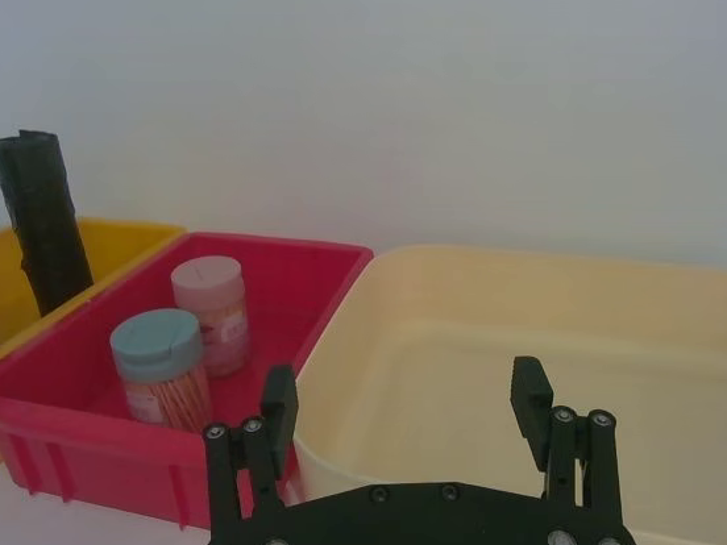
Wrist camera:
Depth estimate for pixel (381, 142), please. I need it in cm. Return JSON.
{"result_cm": 51}

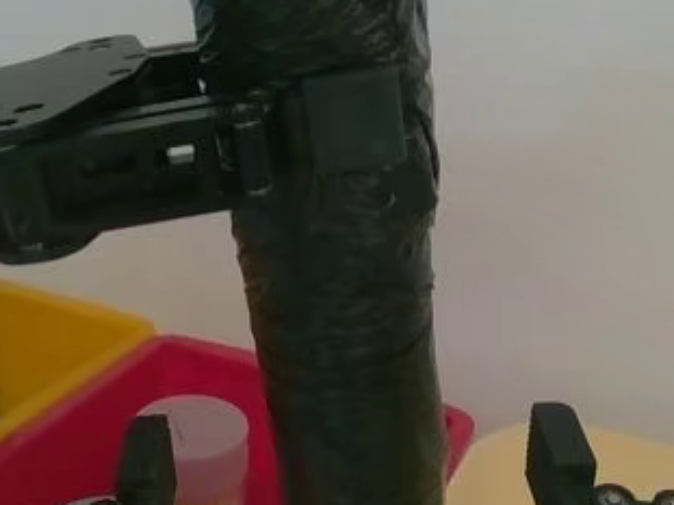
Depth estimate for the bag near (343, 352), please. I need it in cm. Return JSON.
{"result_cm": 18}

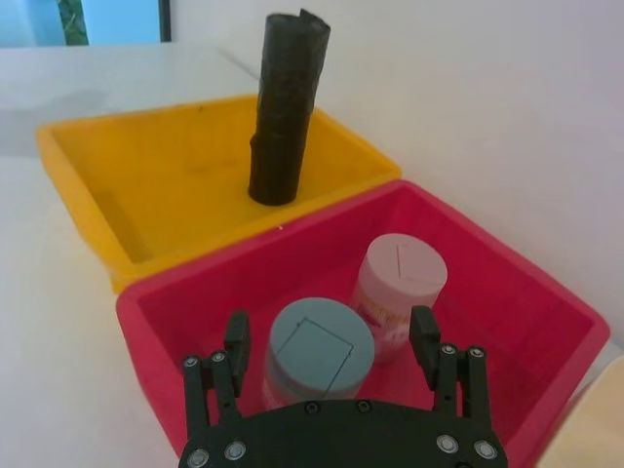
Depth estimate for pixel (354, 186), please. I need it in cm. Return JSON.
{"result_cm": 30}

